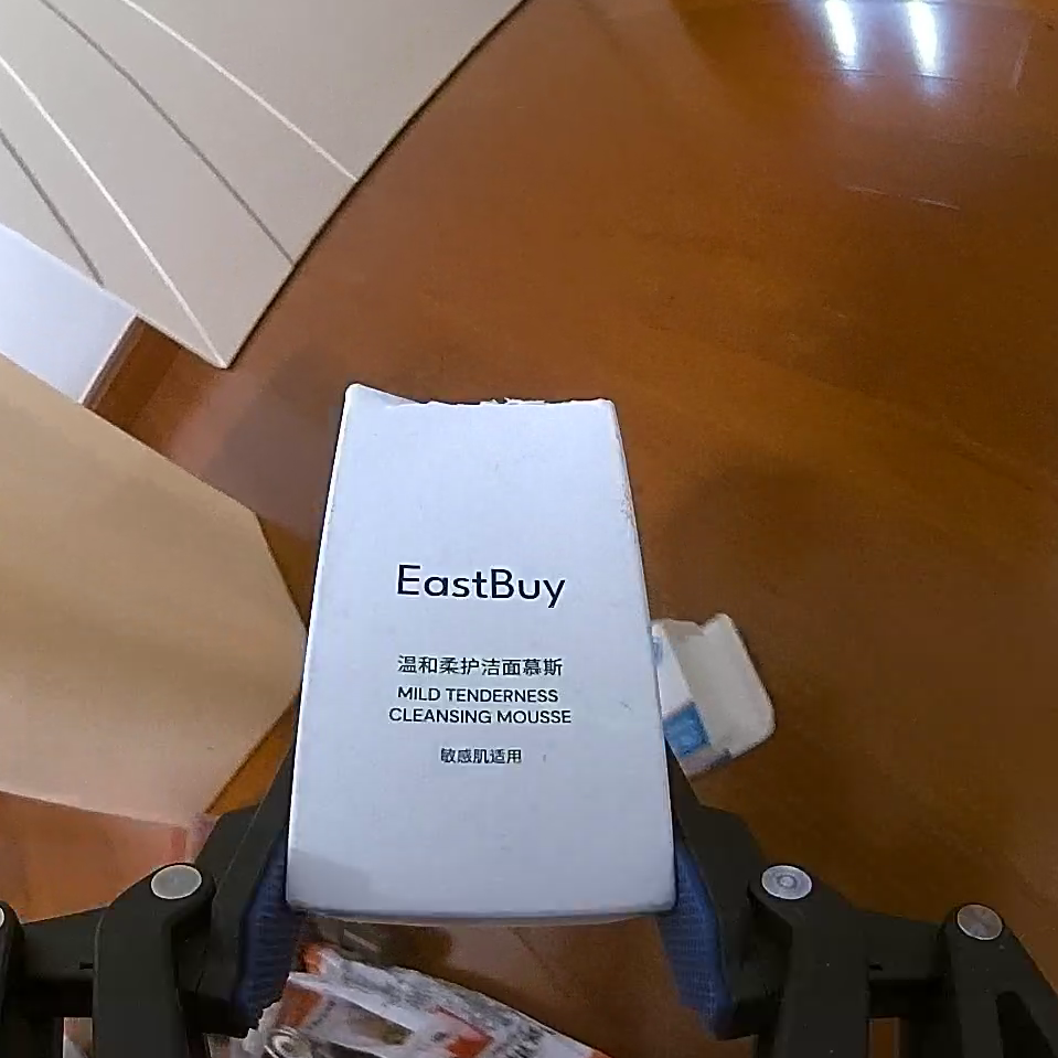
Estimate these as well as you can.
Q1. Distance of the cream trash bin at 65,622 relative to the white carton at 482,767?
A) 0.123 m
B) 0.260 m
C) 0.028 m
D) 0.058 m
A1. B

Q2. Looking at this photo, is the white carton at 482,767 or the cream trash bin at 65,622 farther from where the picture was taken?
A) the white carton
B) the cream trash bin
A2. B

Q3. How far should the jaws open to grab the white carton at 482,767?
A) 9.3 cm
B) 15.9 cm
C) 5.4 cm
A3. C

